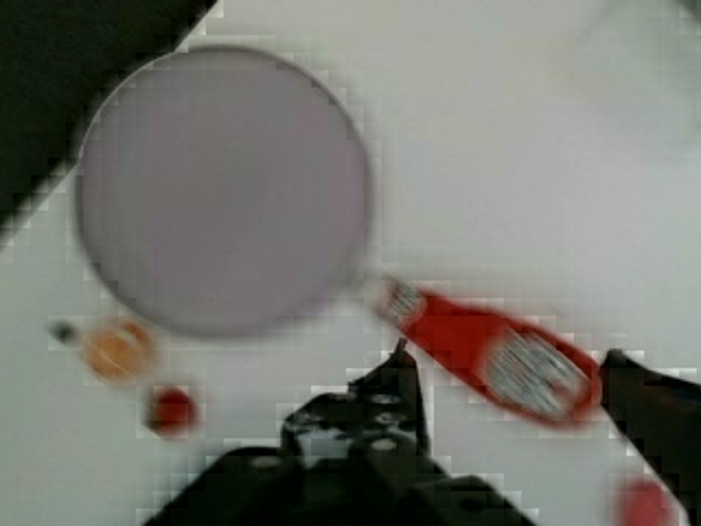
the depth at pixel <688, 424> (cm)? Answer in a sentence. Looking through the camera, pixel <688, 424> is about 13.3 centimeters away.
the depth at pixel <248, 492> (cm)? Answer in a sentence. Looking through the camera, pixel <248, 492> is about 9.8 centimeters away.
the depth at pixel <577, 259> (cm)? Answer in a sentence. Looking through the camera, pixel <577, 259> is about 57.6 centimeters away.
